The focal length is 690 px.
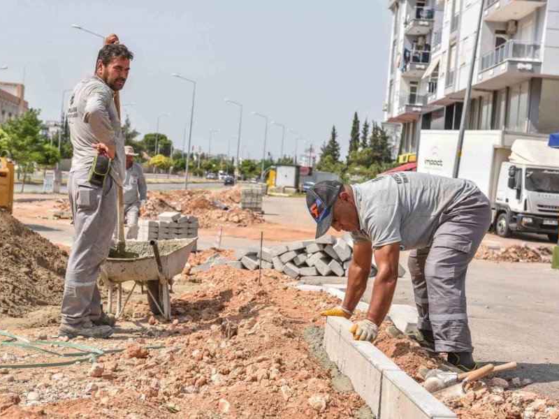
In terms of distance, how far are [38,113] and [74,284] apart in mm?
42709

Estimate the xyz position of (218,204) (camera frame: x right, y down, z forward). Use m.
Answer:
(-2.50, -0.19, 28.19)

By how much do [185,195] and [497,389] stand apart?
29175mm

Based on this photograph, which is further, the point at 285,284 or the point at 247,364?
the point at 285,284

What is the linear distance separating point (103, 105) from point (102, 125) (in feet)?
0.53

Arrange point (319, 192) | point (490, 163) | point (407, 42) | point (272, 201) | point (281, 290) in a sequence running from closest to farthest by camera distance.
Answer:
point (319, 192)
point (281, 290)
point (490, 163)
point (272, 201)
point (407, 42)

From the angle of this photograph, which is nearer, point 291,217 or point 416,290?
point 416,290

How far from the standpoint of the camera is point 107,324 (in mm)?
6264

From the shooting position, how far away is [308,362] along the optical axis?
16.1ft

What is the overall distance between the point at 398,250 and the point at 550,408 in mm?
1369

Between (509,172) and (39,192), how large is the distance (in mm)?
24917

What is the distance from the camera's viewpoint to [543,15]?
30617mm

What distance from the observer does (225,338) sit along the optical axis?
224 inches

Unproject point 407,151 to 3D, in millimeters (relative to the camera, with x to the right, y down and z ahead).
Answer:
(10477, -4767, 56496)

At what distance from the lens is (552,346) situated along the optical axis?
666 cm

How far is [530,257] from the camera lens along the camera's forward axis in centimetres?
1704

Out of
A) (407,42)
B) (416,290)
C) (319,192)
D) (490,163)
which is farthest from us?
(407,42)

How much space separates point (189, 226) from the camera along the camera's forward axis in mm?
15470

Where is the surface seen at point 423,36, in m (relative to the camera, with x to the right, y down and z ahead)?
(11.33, -13.58, 54.29)

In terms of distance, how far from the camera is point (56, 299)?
7.57 metres

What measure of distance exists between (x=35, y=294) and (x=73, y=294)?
1814mm

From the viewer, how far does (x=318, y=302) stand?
7.92m

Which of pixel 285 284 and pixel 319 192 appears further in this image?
pixel 285 284
